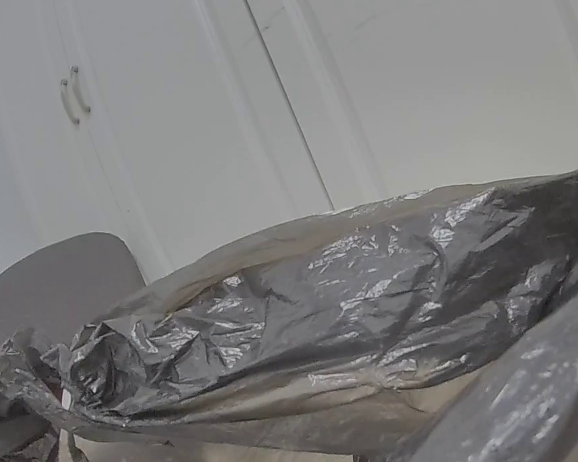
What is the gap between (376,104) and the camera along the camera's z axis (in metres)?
0.406

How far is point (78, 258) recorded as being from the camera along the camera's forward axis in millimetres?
618

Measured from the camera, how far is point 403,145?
40.1 centimetres

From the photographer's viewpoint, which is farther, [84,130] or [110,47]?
[84,130]

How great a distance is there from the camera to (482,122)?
1.154 ft

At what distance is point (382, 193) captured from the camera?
1.393 ft

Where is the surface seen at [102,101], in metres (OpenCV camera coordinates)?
(-0.349, -0.249, 0.628)

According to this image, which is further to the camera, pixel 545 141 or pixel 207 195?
pixel 207 195

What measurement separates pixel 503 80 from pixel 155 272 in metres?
0.633

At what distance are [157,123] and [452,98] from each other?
1.458 feet

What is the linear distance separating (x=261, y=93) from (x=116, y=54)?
12.67 inches

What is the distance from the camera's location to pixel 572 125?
0.302 m

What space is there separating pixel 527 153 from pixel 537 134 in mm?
24

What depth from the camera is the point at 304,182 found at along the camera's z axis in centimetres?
47.1

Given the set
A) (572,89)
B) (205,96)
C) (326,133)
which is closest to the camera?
(572,89)

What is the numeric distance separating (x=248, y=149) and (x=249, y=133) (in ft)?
0.072

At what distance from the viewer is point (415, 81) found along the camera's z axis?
379 millimetres

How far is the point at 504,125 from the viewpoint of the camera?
0.340 metres

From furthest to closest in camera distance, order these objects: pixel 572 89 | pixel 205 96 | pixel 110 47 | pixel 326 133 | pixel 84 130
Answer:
pixel 84 130
pixel 110 47
pixel 205 96
pixel 326 133
pixel 572 89

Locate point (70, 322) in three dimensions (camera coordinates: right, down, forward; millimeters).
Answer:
(-406, 142, 583)

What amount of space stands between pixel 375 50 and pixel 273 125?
16.0cm

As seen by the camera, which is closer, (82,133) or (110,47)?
(110,47)

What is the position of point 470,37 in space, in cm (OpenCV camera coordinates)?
(18.6, -22.8, 33.9)
